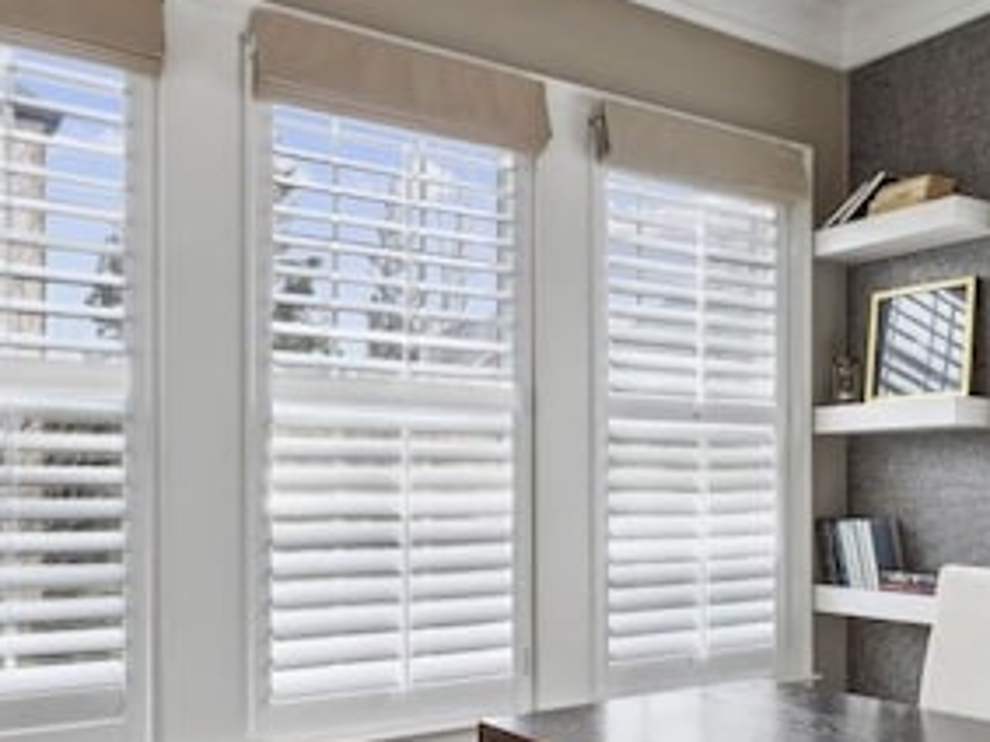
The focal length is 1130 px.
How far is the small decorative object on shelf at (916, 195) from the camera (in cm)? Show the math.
Endpoints: (868, 205), (956, 183)
Real size ≈ 28.4 cm
Size in the image = √((956 − 868)² + (205 − 183)²) = 91 px
Distance = focal length × real size / size in the image = 1130 × 28.4 / 91 = 352.7 cm
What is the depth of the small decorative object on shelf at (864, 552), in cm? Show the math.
Endpoints: (816, 552), (902, 552)
Real size ≈ 28.6 cm
Size in the image = 902 − 816 = 86 px
Distance = focal length × real size / size in the image = 1130 × 28.6 / 86 = 375.8 cm
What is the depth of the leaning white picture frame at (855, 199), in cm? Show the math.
Endpoints: (885, 171), (829, 228)
Real size ≈ 26.6 cm
Size in the image = √((885 − 829)² + (228 − 171)²) = 80 px
Distance = focal length × real size / size in the image = 1130 × 26.6 / 80 = 375.7 cm
